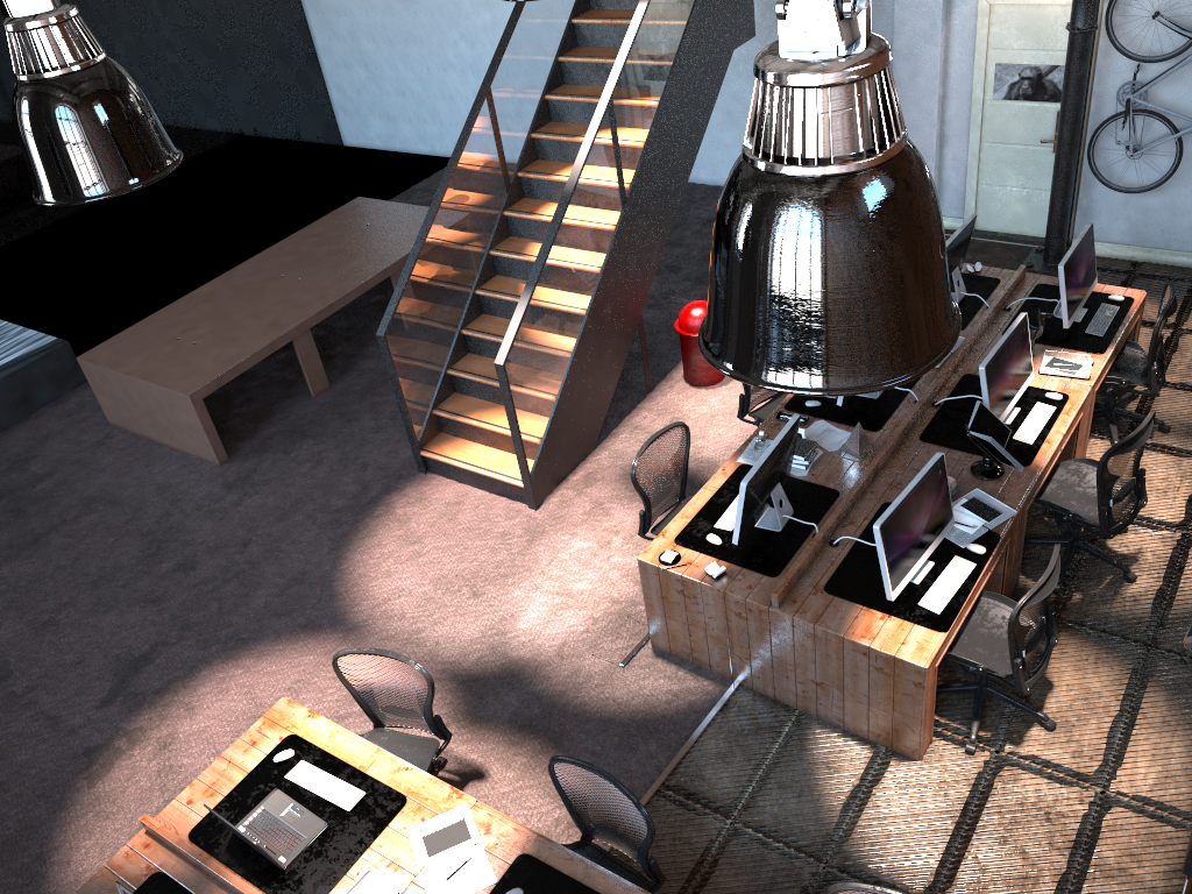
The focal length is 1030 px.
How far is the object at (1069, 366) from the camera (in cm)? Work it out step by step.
Edges: (1041, 361), (1092, 367)
Physical span ≈ 34.3 cm
Span in the image = √((1092 − 1041)² + (367 − 361)²) = 51 px
Depth = focal length × physical span / span in the image = 1030 × 34.3 / 51 = 692.7 cm
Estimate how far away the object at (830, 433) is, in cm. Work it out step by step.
Edges: (807, 427), (844, 443)
Physical span ≈ 26.4 cm
Span in the image = √((844 − 807)² + (443 − 427)²) = 40 px
Depth = focal length × physical span / span in the image = 1030 × 26.4 / 40 = 679.8 cm
